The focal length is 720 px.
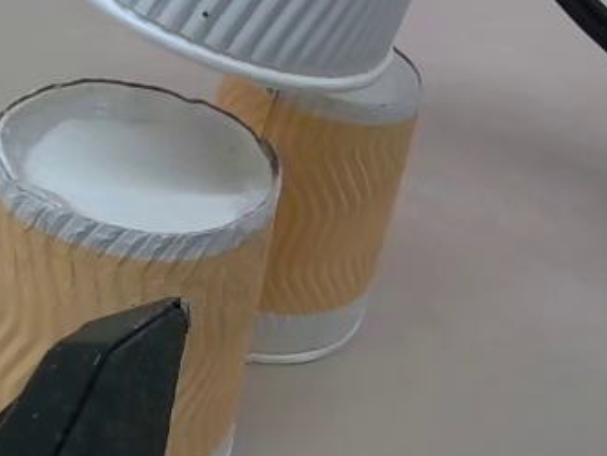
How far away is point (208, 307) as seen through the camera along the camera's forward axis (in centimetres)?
13.7

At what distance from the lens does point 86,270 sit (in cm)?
12.5

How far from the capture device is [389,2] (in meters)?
0.141

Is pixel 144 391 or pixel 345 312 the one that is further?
pixel 345 312

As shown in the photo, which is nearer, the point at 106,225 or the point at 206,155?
the point at 106,225

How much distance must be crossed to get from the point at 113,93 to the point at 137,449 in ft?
0.291

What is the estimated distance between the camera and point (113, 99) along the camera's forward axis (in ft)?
0.492

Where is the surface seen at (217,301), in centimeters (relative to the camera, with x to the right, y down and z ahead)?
(-1.6, 1.4, 13.8)

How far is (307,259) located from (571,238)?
164 mm

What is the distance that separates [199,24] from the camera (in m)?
0.130

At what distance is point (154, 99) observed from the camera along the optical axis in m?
0.155

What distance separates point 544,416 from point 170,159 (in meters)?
0.148

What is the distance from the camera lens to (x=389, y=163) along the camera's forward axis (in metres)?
0.194

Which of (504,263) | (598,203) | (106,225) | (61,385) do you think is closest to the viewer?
(61,385)

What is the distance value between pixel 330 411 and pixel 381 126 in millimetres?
80

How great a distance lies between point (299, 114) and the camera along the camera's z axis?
178mm

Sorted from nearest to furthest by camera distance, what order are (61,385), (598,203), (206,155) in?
(61,385) < (206,155) < (598,203)

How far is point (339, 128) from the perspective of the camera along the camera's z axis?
0.593 ft

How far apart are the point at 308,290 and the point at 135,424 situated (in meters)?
0.126

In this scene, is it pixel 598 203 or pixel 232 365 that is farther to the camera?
pixel 598 203

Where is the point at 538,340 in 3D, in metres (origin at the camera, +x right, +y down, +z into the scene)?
(0.084, 0.040, 0.250)

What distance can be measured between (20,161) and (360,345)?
0.416 feet

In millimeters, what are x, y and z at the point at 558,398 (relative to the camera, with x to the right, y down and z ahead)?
(84, 56, 228)
